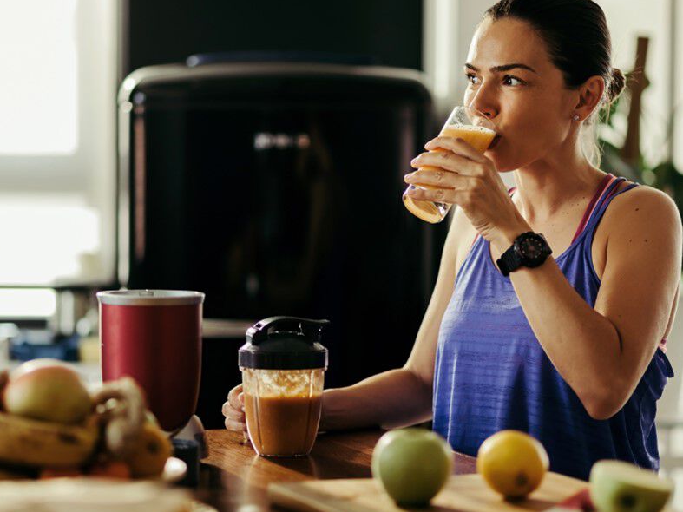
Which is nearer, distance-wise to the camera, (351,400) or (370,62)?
(351,400)

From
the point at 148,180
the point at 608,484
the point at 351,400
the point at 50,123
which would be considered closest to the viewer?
the point at 608,484

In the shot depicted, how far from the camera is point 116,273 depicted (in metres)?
3.92

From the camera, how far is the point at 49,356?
11.4 ft

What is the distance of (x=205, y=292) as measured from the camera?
332 cm

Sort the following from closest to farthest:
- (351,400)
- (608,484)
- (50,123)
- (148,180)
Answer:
(608,484) < (351,400) < (148,180) < (50,123)

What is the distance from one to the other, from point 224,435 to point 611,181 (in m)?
0.78

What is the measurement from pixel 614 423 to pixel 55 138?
2.74 metres

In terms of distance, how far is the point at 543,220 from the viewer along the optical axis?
2060 mm

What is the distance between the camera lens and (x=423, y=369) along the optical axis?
2.10 meters

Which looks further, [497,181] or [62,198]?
[62,198]

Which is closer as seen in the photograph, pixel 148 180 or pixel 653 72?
pixel 148 180

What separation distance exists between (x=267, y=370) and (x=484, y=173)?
45 centimetres

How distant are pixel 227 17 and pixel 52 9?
0.65 m

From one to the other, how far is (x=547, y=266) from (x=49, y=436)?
0.87 meters

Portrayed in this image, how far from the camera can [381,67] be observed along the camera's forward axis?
3.92 meters

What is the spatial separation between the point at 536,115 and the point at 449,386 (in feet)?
1.57

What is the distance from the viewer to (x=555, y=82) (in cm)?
197

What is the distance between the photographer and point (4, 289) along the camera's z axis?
4.11 m

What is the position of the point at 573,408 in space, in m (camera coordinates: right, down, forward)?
(0.37, 0.24, 1.88)

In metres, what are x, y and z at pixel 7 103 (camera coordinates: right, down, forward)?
(-1.16, -0.53, 4.09)

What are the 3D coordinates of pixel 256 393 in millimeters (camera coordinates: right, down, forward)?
(-118, 191, 1635)

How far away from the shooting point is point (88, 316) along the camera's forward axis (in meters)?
3.90
